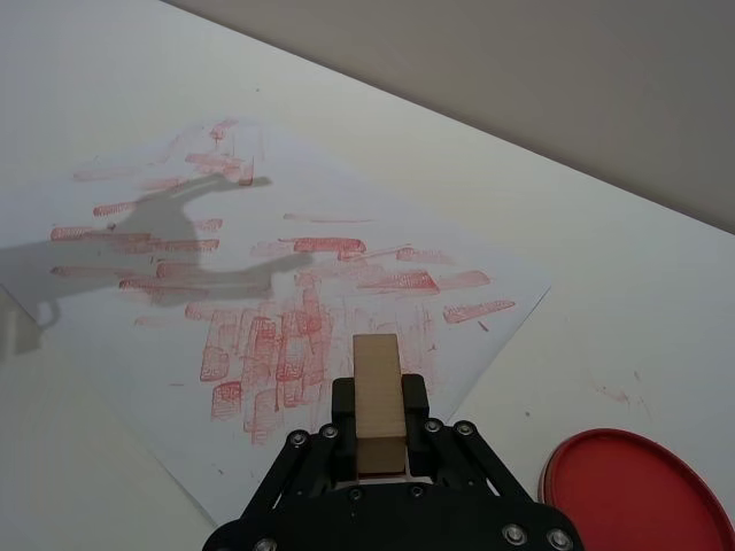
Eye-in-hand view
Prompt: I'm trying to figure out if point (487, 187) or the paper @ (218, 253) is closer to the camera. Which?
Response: Closer: the paper @ (218, 253)

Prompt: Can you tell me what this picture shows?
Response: A black gripper holds a wooden block above a white sheet covered in red smudges, with a round red object at the lower right.

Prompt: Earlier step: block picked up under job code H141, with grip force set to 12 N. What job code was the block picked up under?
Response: The block was picked up under job code H141.

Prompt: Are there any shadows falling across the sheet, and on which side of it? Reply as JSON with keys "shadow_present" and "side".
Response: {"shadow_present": true, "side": "left"}

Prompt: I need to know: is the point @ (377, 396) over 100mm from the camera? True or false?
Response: true

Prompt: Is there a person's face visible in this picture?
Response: No, there isn't.

